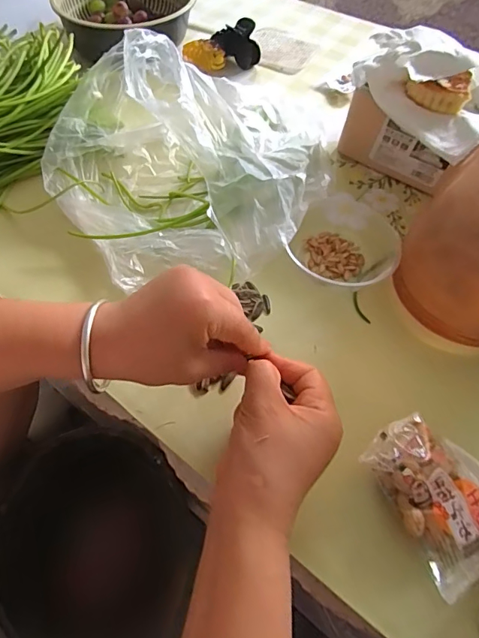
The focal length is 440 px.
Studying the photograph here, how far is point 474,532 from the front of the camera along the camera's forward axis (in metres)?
0.352

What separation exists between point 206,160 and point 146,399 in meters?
0.249

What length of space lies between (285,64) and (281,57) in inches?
0.67

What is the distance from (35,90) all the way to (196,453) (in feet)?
1.451

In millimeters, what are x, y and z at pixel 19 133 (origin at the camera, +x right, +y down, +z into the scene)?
(-270, -226, 468)

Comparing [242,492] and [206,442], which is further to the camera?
[206,442]

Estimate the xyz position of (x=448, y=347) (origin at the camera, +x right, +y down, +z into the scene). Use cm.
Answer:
(18.4, 1.8, 44.5)

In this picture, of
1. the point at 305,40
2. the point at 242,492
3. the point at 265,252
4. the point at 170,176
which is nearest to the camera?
the point at 242,492

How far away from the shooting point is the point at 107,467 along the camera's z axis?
642 millimetres

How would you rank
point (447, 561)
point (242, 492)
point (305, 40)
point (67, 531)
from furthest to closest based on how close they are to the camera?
point (305, 40)
point (67, 531)
point (447, 561)
point (242, 492)

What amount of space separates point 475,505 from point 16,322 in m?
0.341

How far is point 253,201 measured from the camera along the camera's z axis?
40.8 centimetres

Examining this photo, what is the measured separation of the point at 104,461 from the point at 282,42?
0.721 m

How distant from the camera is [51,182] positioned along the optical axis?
464 millimetres

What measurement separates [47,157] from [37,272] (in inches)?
5.82

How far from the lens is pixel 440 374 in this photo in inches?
17.21

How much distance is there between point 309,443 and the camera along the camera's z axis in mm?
302

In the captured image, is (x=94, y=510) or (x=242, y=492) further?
(x=94, y=510)

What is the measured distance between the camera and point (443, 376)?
0.437 meters

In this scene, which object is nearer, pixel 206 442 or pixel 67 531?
pixel 206 442

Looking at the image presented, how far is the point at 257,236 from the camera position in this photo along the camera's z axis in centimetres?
41.4

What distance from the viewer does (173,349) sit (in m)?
0.288

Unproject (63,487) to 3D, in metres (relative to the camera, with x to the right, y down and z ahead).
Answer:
(-0.244, 0.219, 0.611)
